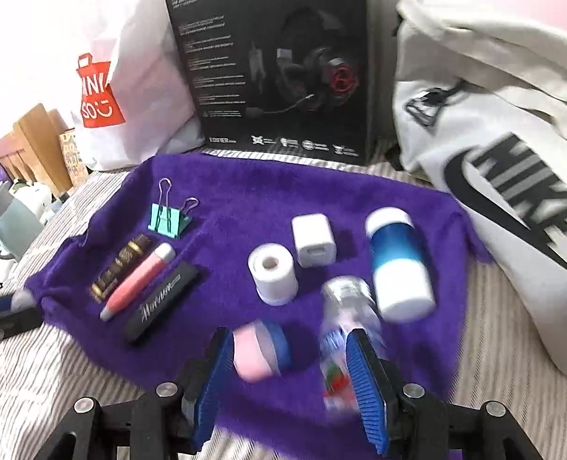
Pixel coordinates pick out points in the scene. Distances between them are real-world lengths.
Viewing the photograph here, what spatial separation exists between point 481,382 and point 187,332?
212mm

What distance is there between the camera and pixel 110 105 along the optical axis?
271mm

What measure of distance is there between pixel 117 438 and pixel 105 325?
0.18 m

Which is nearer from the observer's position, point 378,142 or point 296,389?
point 296,389

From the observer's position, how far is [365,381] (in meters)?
0.08

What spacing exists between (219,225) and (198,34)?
0.21m

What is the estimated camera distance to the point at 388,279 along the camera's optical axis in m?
0.16

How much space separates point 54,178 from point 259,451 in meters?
0.93

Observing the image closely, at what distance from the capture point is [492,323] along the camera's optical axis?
0.16 meters

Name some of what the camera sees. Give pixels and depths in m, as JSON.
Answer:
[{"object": "white tape roll", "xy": [273, 274], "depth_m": 0.182}]

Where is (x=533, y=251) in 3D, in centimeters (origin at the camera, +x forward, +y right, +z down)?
(13.3, 16.0, 0.8)

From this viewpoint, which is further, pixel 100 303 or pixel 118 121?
pixel 118 121

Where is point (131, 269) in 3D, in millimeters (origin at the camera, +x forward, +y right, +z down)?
(238, -141, 34)

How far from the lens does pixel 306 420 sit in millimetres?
139

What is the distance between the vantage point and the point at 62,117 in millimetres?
614

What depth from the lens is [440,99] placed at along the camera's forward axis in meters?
0.20

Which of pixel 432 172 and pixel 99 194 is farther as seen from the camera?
pixel 99 194

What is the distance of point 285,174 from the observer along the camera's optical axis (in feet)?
0.84
